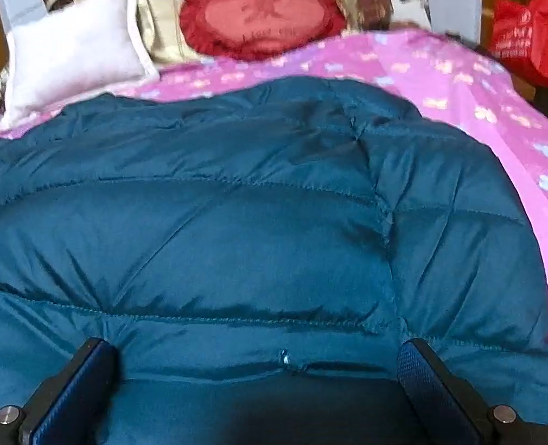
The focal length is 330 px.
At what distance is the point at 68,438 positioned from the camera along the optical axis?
61mm

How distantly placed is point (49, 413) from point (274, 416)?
60 mm

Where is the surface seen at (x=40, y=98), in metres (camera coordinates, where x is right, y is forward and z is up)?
(-0.551, 0.625, 0.313)

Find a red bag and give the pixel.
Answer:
[531, 31]

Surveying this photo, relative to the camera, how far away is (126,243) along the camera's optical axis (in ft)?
0.383

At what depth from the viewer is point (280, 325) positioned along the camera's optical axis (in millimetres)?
101

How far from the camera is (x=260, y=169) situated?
0.144 meters

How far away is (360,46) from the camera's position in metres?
0.686

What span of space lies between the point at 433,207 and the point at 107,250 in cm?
13.5

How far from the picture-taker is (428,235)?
122 millimetres

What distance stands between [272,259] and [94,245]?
0.227 ft

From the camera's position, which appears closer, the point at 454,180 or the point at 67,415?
the point at 67,415

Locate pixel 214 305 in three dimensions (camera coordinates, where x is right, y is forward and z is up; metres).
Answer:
(-0.019, 0.105, -0.027)

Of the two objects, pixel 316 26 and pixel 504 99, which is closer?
pixel 504 99

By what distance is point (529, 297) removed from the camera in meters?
0.097

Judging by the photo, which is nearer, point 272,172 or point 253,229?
point 253,229

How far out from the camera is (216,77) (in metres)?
0.586

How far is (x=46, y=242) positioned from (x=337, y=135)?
157mm
